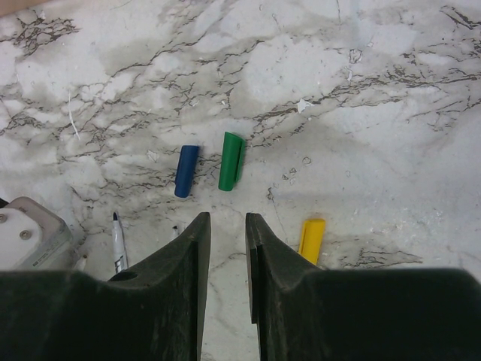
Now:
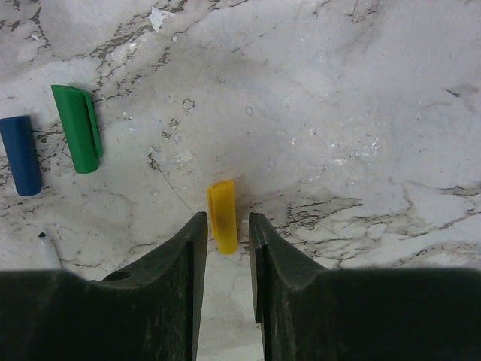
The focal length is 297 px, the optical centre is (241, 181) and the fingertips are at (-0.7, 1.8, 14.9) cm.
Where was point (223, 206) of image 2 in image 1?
[311, 238]
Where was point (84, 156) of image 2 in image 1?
[227, 179]
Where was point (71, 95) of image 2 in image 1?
[235, 139]
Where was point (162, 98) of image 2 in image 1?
[290, 153]
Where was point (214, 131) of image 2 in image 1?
[319, 182]
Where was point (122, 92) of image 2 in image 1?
[264, 144]
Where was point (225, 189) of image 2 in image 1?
[316, 224]
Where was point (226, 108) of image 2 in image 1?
[332, 168]
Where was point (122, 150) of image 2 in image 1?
[251, 181]
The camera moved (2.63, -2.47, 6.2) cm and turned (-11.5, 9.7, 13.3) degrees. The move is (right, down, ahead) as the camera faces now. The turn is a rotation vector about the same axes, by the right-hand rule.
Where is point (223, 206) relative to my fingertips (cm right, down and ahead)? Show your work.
In image 1: (311, 238)
Lens distortion: small
With the camera's turn undone = (311, 238) rotated by (11.5, -9.7, -13.3) degrees = (263, 166)
Disparity in x = 263 − 223 = 40 px
Pixels from centre = 263 − 241 = 22 px
Depth = (focal length × move right − pixels from centre × move ahead) ÷ disparity = (297 × 2.63 − 22 × 6.2) ÷ 40 = (781.11 − 136.4) ÷ 40 = 644.71 ÷ 40 = 16.1 cm
Right of the camera = (x − centre x) × depth ÷ focal length = (223 − 241) × 16.1 ÷ 297 = -1.0 cm
Down from the camera = (y − centre y) × depth ÷ focal length = (206 − 181) × 16.1 ÷ 297 = 1.4 cm
Offset = (right, down, depth) − fingertips = (-1.0, 1.4, 16.1) − (-0.7, 1.8, 14.9) = (-0.3, -0.4, 1.2) cm
Between the fingers? maybe
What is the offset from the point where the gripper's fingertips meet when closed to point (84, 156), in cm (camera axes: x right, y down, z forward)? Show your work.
In image 1: (227, 179)
Lens distortion: small
With the camera's turn undone = (227, 179) rotated by (11.5, -9.7, -13.3) degrees = (168, 128)
Disparity in x = 168 − 84 = 84 px
Pixels from centre = 168 − 241 = -73 px
Depth = (focal length × move right − pixels from centre × move ahead) ÷ disparity = (297 × 2.63 − (-73) × 6.2) ÷ 84 = (781.11 − (-452.6)) ÷ 84 = 1233.71 ÷ 84 = 14.7 cm
Right of the camera = (x − centre x) × depth ÷ focal length = (84 − 241) × 14.7 ÷ 297 = -7.8 cm
Down from the camera = (y − centre y) × depth ÷ focal length = (156 − 181) × 14.7 ÷ 297 = -1.2 cm
Offset = (right, down, depth) − fingertips = (-7.8, -1.2, 14.7) − (-0.7, 1.8, 14.9) = (-7.1, -3.0, -0.2) cm
Between the fingers? no
